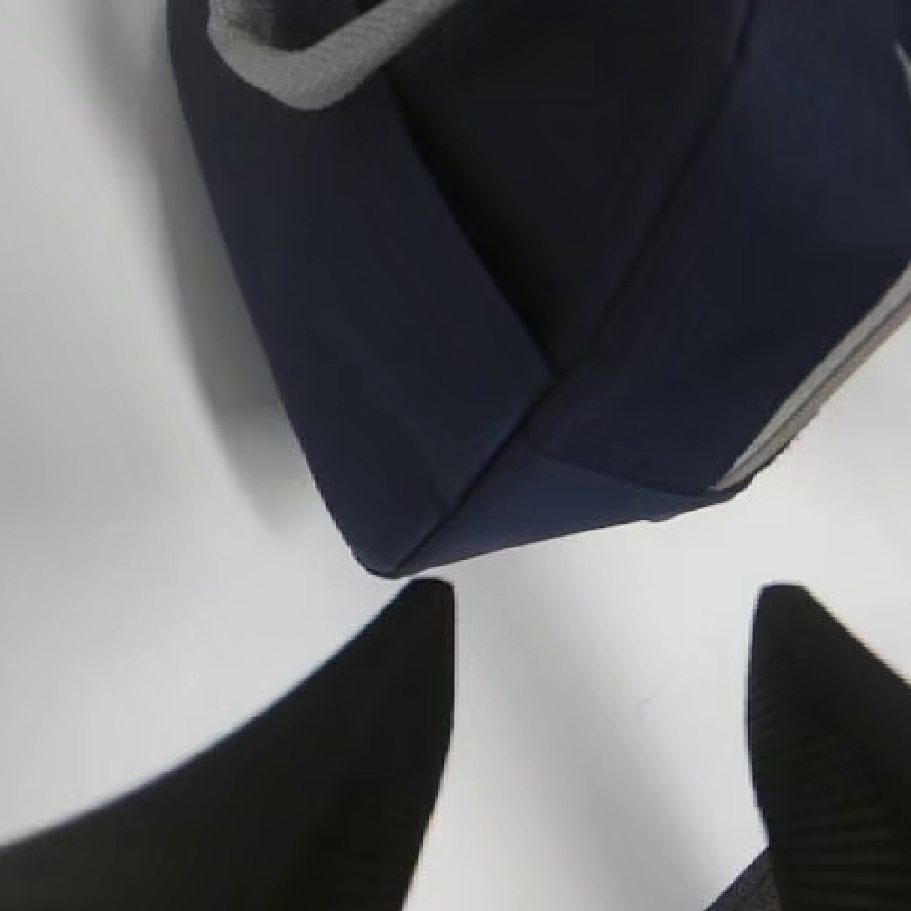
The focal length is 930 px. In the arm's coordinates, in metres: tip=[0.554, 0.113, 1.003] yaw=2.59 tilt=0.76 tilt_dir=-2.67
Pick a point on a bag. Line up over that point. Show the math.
Bag: at (594, 245)
Where the gripper would land: (303, 668)
Error right in the image ~ 0.012 m
Error up in the image ~ 0.076 m
Image right, in the arm's axes = (cos(yaw), sin(yaw)) = (cos(2.59), sin(2.59)) = (-0.852, 0.524)
Image up, in the arm's axes = (-sin(yaw), cos(yaw)) = (-0.524, -0.852)
Move = error right * image right + error up * image up = 0.012 * (-0.852, 0.524) + 0.076 * (-0.524, -0.852) = (-0.050, -0.058) m
Target = tip + move = (0.554, 0.113) + (-0.050, -0.058) = (0.504, 0.055) m
Length of the move = sqrt((-0.050)**2 + (-0.058)**2) = 0.077 m
Already lined up (within 0.02 m)? 0.077 >= 0.02, so no
